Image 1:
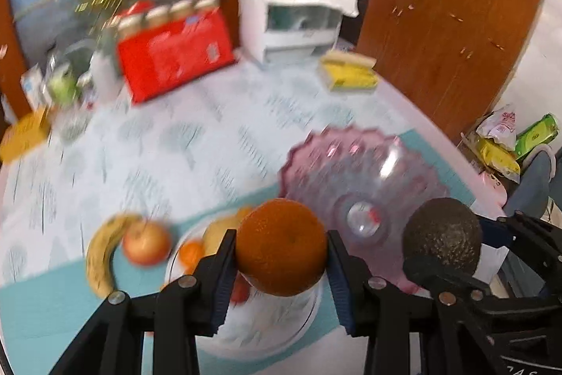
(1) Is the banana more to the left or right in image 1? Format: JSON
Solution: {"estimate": "left"}
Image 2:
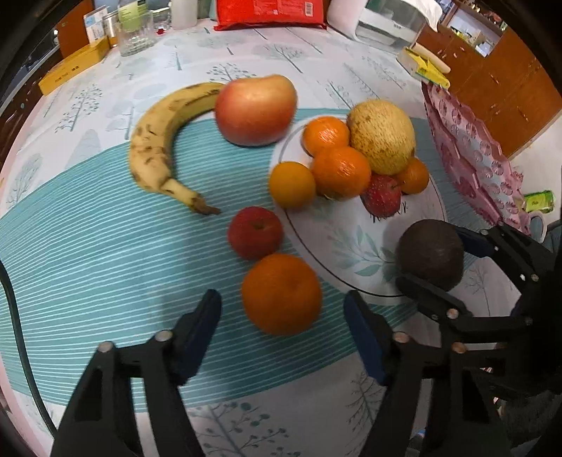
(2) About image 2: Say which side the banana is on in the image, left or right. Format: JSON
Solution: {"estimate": "left"}
